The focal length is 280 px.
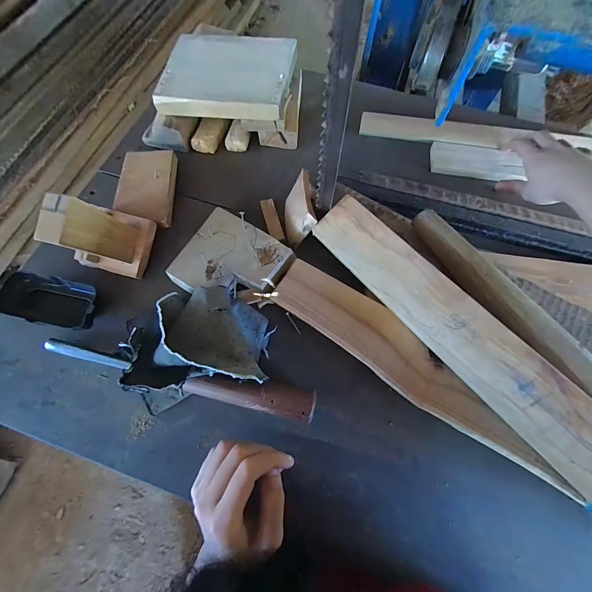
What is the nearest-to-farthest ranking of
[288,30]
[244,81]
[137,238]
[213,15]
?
1. [137,238]
2. [244,81]
3. [213,15]
4. [288,30]

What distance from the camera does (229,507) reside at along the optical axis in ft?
0.656

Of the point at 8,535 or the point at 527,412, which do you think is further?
the point at 8,535

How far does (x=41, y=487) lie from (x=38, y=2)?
61.54 inches

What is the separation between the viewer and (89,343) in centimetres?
30.7

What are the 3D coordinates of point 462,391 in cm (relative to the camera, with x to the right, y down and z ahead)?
(16.6, 9.6, 27.8)

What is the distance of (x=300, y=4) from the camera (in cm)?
184.7

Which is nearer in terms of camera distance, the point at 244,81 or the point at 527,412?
the point at 527,412

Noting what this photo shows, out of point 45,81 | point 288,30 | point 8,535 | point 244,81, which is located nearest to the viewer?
point 244,81

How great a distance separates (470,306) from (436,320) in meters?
0.032

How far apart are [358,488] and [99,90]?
148.1 centimetres

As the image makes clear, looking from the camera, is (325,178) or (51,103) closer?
(325,178)

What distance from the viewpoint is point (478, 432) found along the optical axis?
0.874 feet

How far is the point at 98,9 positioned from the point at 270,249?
141.5 centimetres

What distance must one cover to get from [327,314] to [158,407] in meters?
0.200

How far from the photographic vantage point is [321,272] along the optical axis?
0.316 m

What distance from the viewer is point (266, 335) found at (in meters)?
0.313

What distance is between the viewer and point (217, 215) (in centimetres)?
34.6

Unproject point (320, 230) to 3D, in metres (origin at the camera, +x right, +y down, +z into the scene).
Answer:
(0.028, -0.075, 0.318)

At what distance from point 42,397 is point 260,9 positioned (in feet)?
7.660

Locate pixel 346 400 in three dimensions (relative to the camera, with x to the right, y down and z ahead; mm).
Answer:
(54, 113, 301)

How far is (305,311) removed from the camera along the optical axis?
0.299 metres

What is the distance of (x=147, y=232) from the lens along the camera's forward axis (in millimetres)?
332
